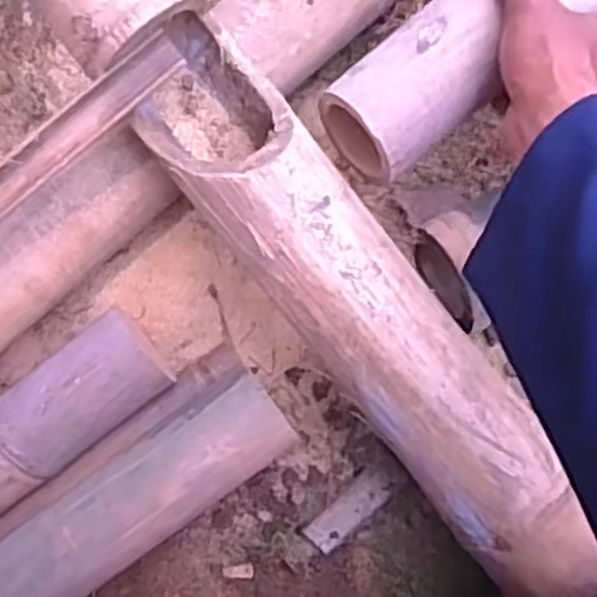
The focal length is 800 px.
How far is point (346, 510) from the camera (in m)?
0.665
